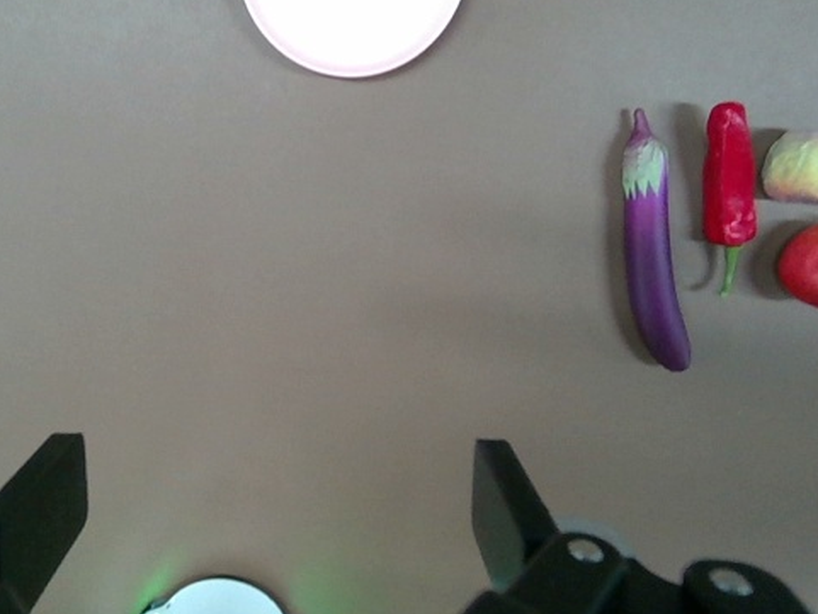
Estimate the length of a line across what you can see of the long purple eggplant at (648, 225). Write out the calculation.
True size ~ 24.2 cm
Endpoints: (635, 111), (664, 366)
Size in pixels = sqrt((664 - 635)**2 + (366 - 111)**2) = 257 px
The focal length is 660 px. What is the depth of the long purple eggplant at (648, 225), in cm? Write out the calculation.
Distance from the camera = focal length * true size / size in pixels = 660 * 24.2 / 257 = 62.1 cm
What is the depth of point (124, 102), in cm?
61.9
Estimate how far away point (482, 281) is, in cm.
63.7
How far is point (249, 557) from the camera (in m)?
0.706
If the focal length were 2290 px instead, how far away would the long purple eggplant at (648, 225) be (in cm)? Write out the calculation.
Distance from the camera = focal length * true size / size in pixels = 2290 * 24.2 / 257 = 215.6 cm
